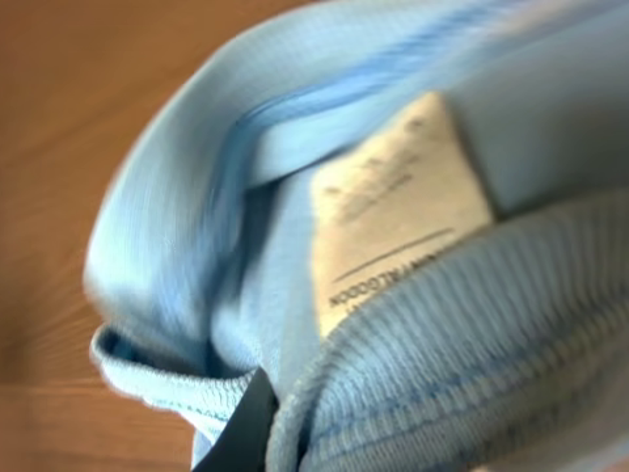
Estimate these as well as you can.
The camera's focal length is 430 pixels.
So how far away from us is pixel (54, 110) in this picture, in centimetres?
Roughly 34.5 centimetres
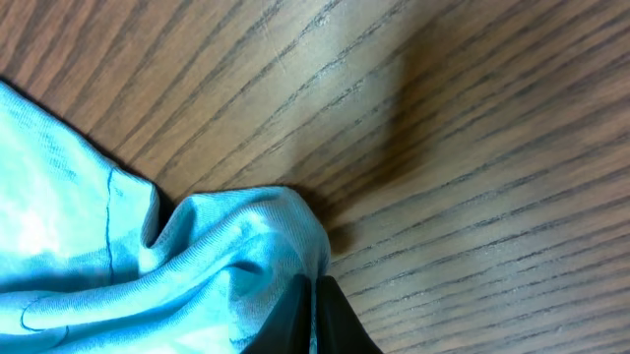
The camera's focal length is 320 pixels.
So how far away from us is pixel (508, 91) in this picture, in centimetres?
Roughly 8.7 centimetres
